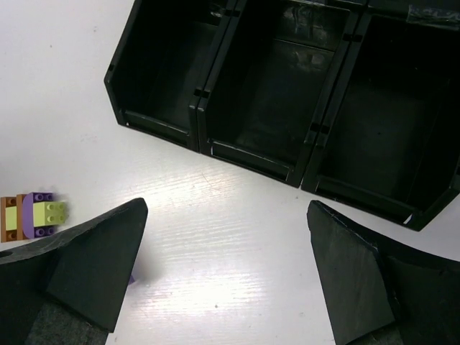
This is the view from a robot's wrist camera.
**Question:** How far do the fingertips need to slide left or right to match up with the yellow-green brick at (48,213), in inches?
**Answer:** Laterally, the yellow-green brick at (48,213) lies away from the gripper tips by 9.7 inches to the left.

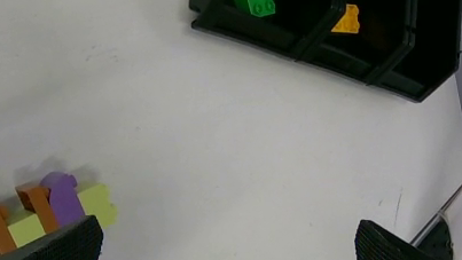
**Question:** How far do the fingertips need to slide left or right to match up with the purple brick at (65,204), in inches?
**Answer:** Laterally, the purple brick at (65,204) lies away from the gripper tips by 4.6 inches to the left.

